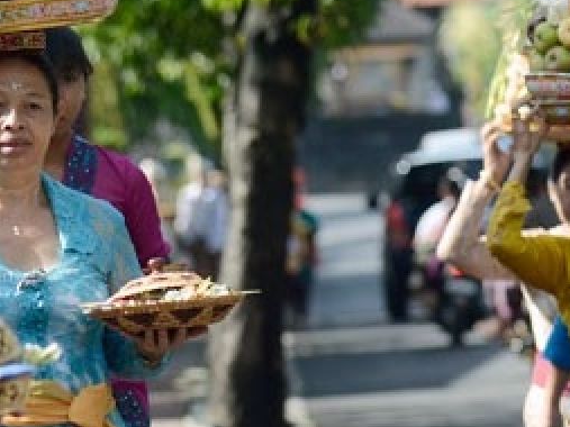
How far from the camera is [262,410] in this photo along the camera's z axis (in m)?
30.1

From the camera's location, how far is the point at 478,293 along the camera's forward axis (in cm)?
4622

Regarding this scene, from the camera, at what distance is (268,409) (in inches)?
1186

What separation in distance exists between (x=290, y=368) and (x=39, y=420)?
1283 inches

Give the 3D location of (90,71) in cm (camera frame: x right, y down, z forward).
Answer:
(-54, -40, 1440)

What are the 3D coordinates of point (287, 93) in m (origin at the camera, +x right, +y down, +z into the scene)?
(0.01, -0.71, 30.53)

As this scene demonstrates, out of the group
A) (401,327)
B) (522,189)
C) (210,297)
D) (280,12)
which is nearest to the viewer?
(210,297)

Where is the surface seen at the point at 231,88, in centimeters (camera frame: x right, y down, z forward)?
(-40, -93, 3840)

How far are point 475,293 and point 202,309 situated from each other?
3495cm

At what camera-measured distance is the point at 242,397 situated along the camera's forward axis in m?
30.0

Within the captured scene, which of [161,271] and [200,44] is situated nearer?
[161,271]

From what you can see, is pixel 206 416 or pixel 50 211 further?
pixel 206 416

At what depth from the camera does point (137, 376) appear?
1228 centimetres

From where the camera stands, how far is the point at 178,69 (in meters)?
45.2

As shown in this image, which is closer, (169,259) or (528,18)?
(169,259)

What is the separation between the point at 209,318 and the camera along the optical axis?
11433 millimetres

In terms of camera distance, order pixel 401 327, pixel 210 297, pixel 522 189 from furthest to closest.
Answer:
pixel 401 327
pixel 522 189
pixel 210 297

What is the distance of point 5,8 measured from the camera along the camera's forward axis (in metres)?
12.7

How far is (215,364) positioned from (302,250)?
25190mm

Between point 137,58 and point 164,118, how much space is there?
29945 millimetres

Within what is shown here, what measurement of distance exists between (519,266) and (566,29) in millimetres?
1668

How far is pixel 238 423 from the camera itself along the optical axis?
2994 centimetres

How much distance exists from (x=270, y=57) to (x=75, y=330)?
718 inches
